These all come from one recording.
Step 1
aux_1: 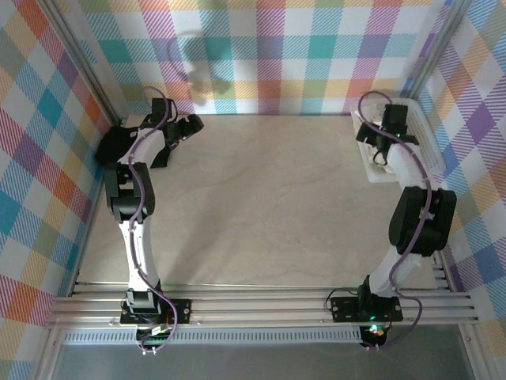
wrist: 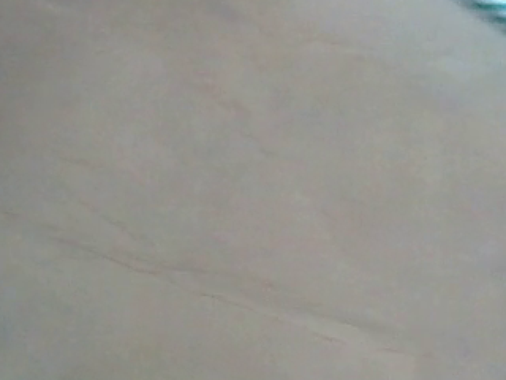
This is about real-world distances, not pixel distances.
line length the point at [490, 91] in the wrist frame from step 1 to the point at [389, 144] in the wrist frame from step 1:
6.0 centimeters
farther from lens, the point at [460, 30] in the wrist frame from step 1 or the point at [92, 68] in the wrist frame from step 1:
the point at [460, 30] in the wrist frame from step 1
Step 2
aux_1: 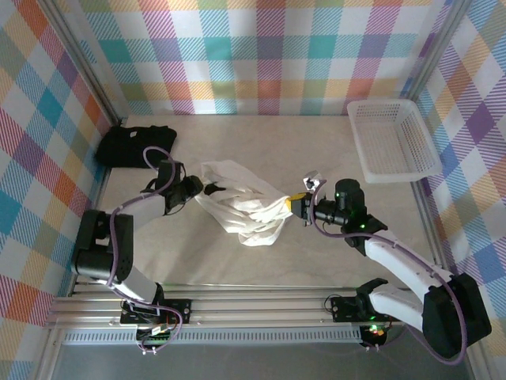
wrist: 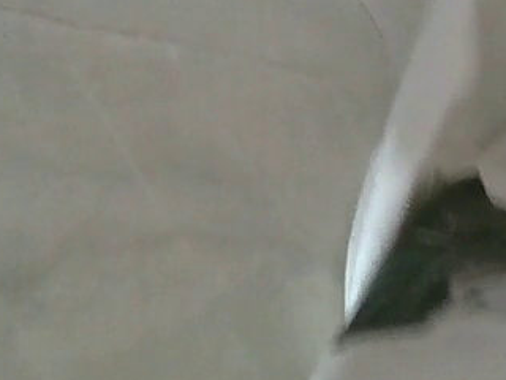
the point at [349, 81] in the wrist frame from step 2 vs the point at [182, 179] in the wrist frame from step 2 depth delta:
2.2 centimeters
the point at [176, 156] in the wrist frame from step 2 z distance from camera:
14.2 centimeters
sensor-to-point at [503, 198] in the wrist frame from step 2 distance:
17.6 centimeters
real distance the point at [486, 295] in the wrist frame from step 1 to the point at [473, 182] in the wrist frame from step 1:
4.4 centimeters
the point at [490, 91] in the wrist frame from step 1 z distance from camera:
25.0 centimeters
